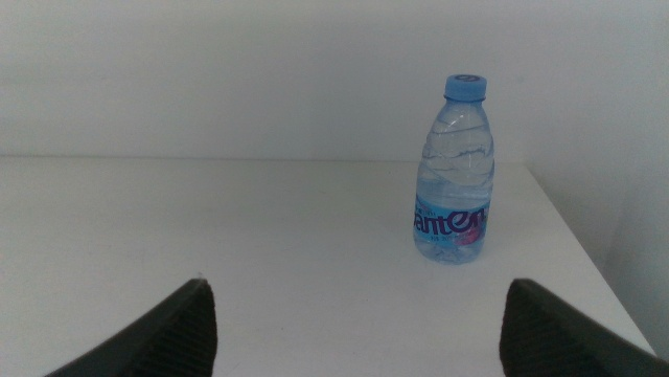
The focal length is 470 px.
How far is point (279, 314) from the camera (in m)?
0.385
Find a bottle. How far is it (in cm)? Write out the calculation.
Position in the image: (456, 168)
Edges: (445, 263), (467, 75)
Apparent size = √((467 - 445)² + (263 - 75)²) = 189 px
True size ≈ 17.0 cm
Distance = focal length · true size / apparent size = 470 · 17.0 / 189 = 42.3 cm
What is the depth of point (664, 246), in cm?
54.6
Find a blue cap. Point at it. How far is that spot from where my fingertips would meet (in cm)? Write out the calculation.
Where the fingertips would meet: at (360, 314), depth ≈ 11.9 cm
Blue cap: at (465, 85), depth ≈ 37.8 cm
Forward = object depth - fingertip depth = 37.8 - 11.9 = 25.9 cm
Right of the fingertips ≈ 9.8 cm
Down from the fingertips ≈ -11.3 cm
Straight-line distance = √(forward² + right² + down²) = √(25.9² + 9.8² + (-11.3)²) = 29.9 cm
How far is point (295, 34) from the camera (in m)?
0.574
